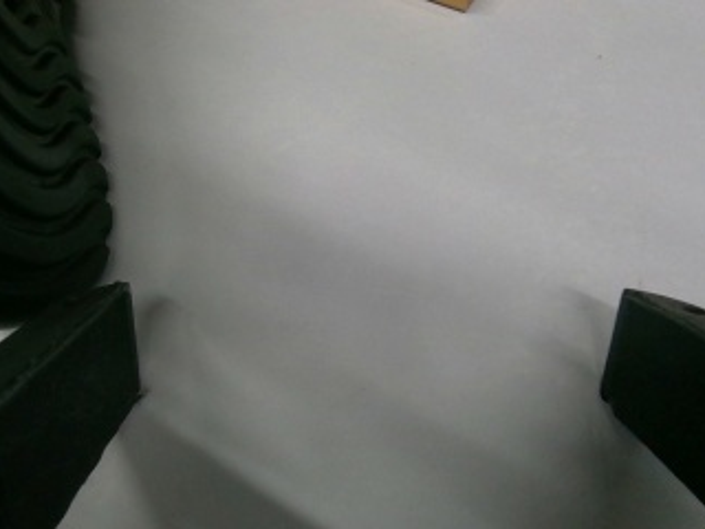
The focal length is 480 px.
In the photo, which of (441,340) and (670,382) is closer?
(670,382)

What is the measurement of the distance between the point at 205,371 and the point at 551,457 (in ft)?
0.26

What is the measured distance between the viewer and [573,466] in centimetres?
10.6

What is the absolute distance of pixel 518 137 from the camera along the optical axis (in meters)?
0.14

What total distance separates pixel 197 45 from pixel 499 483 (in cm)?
14.5

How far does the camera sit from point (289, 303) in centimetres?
11.4

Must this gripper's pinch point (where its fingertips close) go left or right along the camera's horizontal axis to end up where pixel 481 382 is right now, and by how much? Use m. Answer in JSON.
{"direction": "right", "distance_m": 0.028}

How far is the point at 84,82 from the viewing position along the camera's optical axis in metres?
0.14

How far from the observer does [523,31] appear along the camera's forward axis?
151 millimetres

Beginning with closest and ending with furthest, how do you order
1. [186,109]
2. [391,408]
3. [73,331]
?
1. [73,331]
2. [391,408]
3. [186,109]

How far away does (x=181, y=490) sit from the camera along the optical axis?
0.10 metres

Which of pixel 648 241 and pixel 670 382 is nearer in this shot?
pixel 670 382

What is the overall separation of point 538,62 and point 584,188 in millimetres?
43

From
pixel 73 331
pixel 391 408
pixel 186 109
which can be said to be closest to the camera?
pixel 73 331

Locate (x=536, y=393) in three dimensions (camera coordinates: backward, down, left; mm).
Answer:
(-110, 29, -41)

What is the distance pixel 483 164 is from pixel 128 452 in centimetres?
11.2

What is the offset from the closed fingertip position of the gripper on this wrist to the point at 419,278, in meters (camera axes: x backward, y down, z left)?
(-0.006, -0.003, -0.015)

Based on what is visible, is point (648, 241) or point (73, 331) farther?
point (648, 241)

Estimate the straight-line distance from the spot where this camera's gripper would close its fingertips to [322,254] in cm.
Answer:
1.4

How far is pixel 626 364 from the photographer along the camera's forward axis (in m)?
0.09

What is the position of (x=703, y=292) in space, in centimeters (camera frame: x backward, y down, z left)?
(-12.1, 0.7, -8.5)

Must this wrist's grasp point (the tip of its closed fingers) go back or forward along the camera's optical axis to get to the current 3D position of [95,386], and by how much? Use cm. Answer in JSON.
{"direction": "back", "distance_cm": 4.2}

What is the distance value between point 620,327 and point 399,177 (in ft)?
0.21

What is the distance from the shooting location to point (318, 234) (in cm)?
12.1

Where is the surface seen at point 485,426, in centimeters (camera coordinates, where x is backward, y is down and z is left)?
(-10.7, 3.6, -2.9)

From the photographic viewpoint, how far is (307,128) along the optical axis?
0.13 meters

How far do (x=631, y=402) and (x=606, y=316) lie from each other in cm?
3.6
